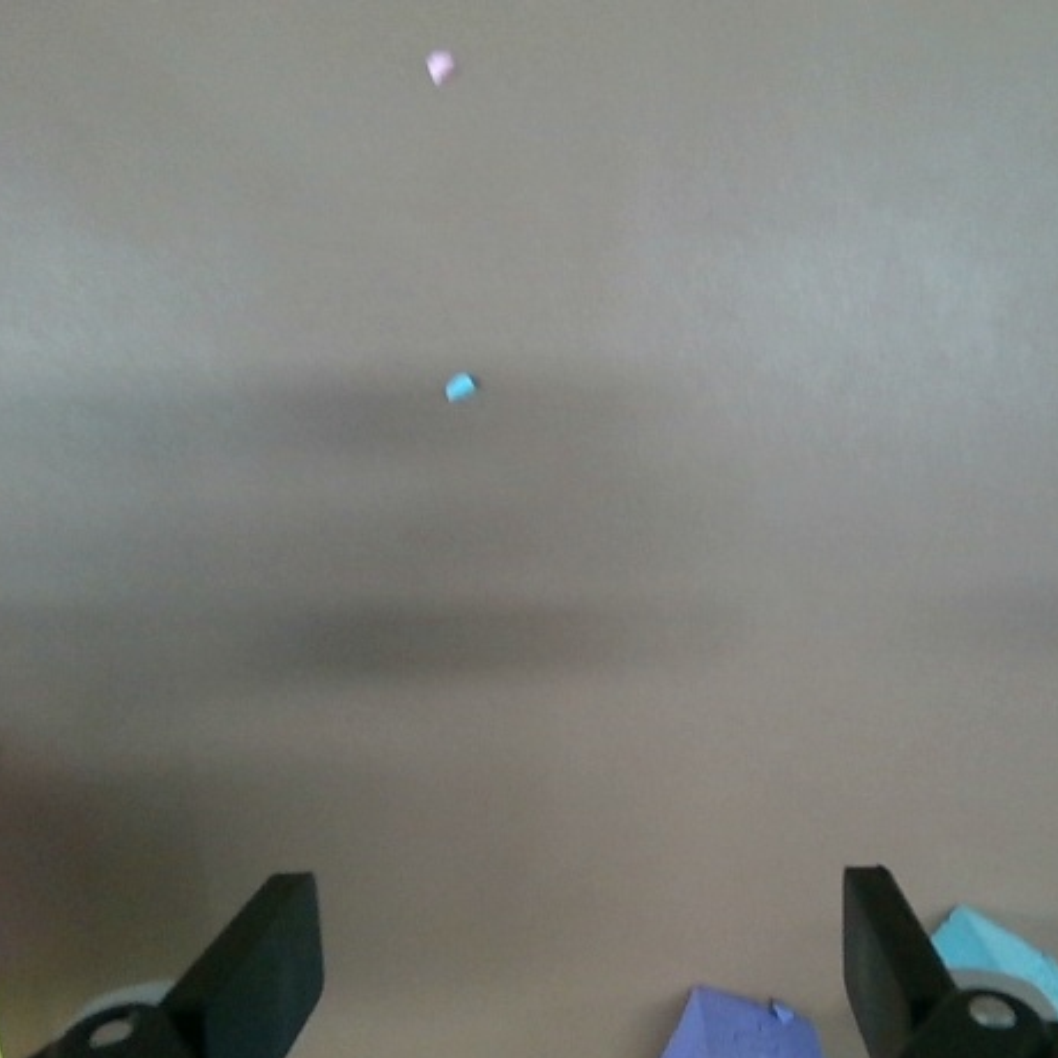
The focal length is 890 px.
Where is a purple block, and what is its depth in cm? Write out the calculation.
Position in the image: (737, 1052)
Edge pixels: (668, 1045), (819, 1045)
Size in pixels = 819 - 668 = 151 px
Real size ≈ 7.1 cm
Depth = focal length × real size / size in pixels = 890 × 7.1 / 151 = 41.8 cm
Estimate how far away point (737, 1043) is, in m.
0.398
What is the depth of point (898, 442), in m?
0.369
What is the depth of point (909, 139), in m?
0.344
